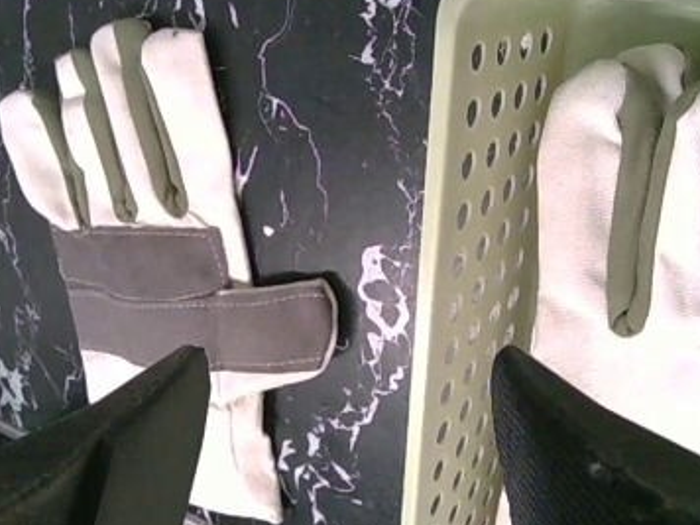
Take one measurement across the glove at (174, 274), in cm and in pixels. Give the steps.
Physical span ≈ 23.6 cm
Endpoints: (64, 56), (276, 475)
Span in the image = √((276 - 64)² + (475 - 56)²) = 470 px
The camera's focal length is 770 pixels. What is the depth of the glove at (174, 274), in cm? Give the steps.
Depth = focal length · physical span / span in the image = 770 · 23.6 / 470 = 38.7 cm
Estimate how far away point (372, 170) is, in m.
0.32
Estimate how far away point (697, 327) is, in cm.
24.4
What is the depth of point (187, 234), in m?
0.37
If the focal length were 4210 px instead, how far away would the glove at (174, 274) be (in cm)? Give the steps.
Depth = focal length · physical span / span in the image = 4210 · 23.6 / 470 = 211.4 cm
